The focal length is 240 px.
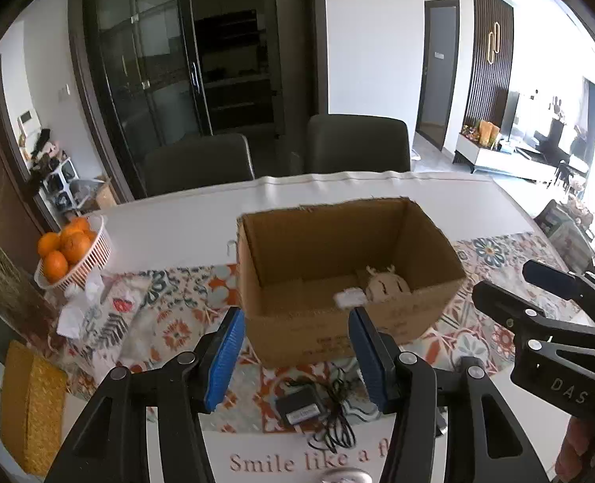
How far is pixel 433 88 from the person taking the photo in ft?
8.54

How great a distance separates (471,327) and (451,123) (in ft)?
9.47

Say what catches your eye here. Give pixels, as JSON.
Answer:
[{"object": "silver mouse", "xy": [344, 482]}, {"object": "adapter", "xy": [350, 299]}]

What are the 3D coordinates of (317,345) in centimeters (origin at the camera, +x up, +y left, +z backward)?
(-11.3, -2.2, -24.6)

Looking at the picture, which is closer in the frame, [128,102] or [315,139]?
[315,139]

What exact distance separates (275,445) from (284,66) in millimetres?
1692

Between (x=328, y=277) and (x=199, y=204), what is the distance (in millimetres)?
394

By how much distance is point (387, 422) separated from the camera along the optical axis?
0.762 ft

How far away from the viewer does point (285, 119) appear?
4.919 feet

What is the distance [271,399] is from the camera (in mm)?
267

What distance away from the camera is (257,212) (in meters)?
0.29

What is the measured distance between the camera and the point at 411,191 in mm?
589

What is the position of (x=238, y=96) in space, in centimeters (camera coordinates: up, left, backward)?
(195.3, 78.2, -277.4)

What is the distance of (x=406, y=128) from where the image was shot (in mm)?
739

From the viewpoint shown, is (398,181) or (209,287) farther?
(398,181)

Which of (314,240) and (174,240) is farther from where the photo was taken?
(174,240)

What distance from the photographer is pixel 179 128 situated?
4.408 feet

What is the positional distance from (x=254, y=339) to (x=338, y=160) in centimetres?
70.8
